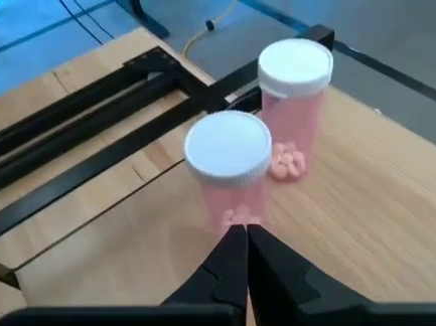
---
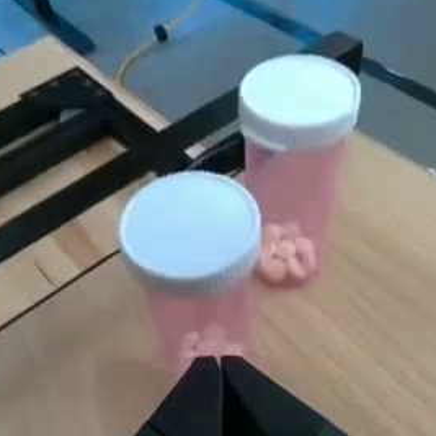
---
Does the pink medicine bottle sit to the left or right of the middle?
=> right
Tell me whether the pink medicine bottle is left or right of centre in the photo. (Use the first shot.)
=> right
